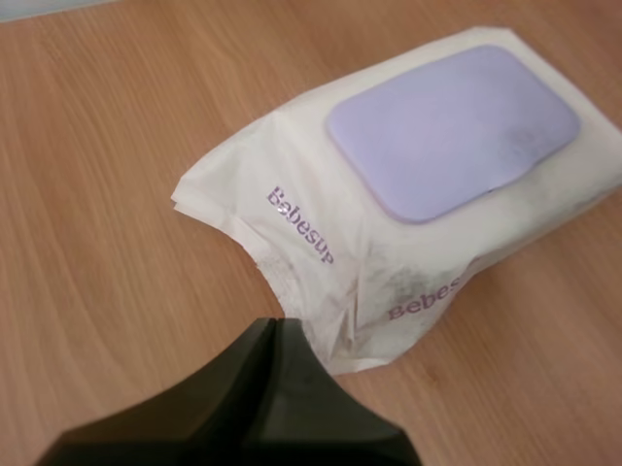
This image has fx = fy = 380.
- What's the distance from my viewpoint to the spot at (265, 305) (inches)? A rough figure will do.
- ~8in
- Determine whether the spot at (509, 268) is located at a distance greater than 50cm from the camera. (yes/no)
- no
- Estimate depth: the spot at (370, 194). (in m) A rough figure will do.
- ~0.16m
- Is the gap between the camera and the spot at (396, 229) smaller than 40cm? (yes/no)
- yes
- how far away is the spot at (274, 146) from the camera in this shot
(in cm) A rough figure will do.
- ~17cm
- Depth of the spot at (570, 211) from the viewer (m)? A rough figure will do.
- ~0.18m
